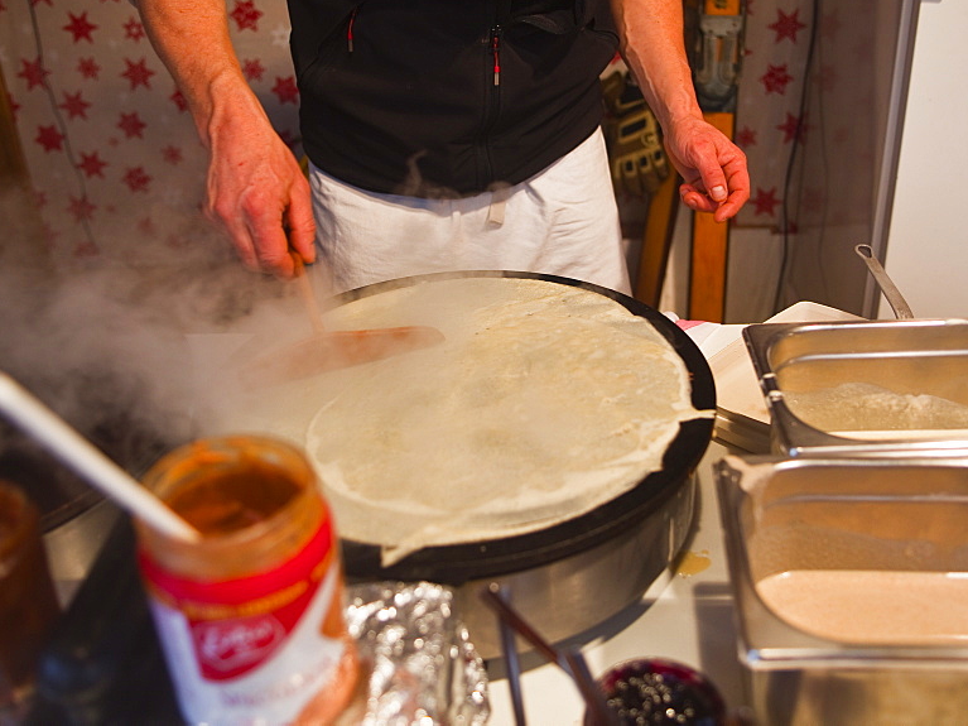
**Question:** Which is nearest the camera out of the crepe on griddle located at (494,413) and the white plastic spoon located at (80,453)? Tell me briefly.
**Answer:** The white plastic spoon, it seems.

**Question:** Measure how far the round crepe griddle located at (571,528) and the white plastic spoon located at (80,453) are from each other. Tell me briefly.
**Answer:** About 37.6 centimetres.

